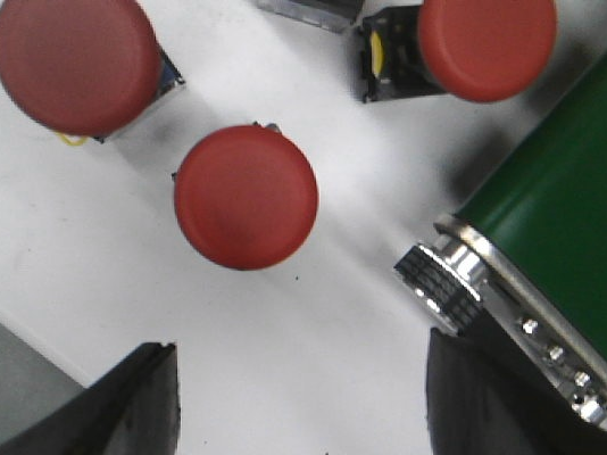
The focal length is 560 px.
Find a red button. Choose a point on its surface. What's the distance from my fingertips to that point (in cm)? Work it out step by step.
Where the fingertips would meet: pixel (300, 409), depth ≈ 11.6 cm
Red button: pixel (247, 196), depth ≈ 14.9 cm
Ahead = object depth - fingertip depth = 14.9 - 11.6 = 3.3 cm
Right of the fingertips ≈ -1.4 cm
Down from the fingertips ≈ -4.7 cm
Total distance = sqrt(ahead^2 + right^2 + down^2) = sqrt(3.3^2 + (-1.4)^2 + (-4.7)^2) = 5.9 cm
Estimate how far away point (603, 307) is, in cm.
17.7
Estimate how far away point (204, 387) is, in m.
0.237
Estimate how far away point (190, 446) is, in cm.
24.1
